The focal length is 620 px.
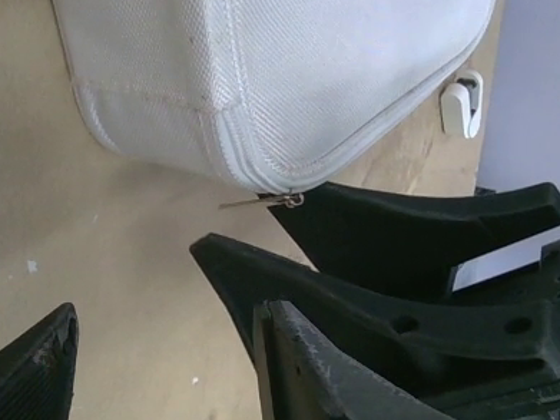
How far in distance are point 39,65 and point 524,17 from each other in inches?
25.83

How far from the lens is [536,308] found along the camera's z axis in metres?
0.189

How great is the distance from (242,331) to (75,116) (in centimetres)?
11.5

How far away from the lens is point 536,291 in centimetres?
21.8

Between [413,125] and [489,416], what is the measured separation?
1.382ft

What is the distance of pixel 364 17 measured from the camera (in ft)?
0.857

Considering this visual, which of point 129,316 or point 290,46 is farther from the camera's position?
point 129,316

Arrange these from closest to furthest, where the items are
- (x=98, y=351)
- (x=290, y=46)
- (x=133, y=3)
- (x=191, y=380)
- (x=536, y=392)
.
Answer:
(x=536, y=392)
(x=133, y=3)
(x=290, y=46)
(x=98, y=351)
(x=191, y=380)

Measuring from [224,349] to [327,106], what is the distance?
211 mm

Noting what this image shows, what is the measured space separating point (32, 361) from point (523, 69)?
0.772 m

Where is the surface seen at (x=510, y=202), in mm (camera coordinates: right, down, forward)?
(88, -3, 249)

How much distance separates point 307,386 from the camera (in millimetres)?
97

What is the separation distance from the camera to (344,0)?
0.812 ft

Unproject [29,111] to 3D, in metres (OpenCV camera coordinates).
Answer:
(-0.100, -0.039, 0.236)

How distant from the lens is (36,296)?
264 millimetres

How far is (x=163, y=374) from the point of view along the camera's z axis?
35.9 cm

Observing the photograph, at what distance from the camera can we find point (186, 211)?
33.7 centimetres

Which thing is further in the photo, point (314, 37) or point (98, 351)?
point (98, 351)

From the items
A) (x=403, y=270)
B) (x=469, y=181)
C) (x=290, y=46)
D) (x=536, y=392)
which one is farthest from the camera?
(x=469, y=181)

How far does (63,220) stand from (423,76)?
187 mm

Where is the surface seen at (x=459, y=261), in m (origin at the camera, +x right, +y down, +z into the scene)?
(0.072, 0.021, 0.259)

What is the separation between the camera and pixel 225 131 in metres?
0.213

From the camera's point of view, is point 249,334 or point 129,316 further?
point 129,316
